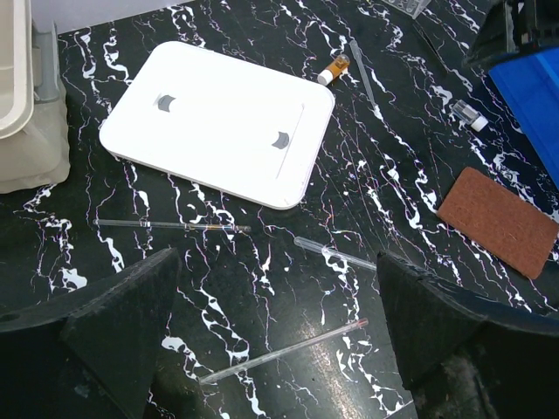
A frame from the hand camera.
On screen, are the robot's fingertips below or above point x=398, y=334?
Above.
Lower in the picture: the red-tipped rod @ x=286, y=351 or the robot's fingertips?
The red-tipped rod @ x=286, y=351.
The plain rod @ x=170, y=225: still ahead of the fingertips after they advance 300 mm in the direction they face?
No.
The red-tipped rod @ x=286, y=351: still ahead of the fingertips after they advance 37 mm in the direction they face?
Yes.
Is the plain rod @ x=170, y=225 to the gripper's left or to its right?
Left.
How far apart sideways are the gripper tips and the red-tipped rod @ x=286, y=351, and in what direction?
8 mm right.
